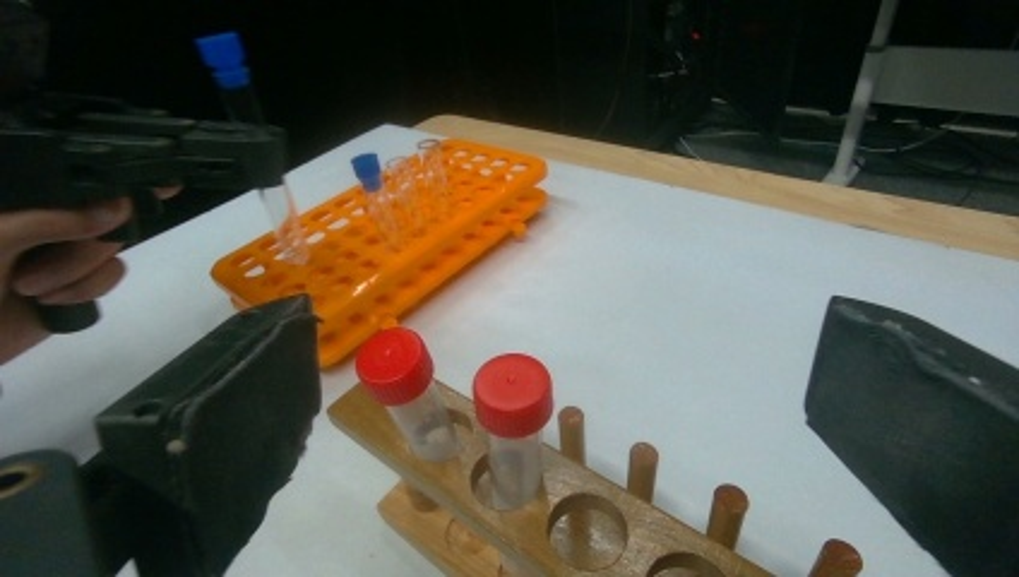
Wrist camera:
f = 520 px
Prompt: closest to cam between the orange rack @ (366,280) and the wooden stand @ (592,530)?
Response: wooden stand

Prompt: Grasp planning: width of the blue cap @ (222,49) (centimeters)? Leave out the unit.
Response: 1.6

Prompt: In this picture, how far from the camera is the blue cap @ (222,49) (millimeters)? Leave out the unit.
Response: 225

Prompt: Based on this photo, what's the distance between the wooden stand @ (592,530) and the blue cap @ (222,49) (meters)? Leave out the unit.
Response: 0.241

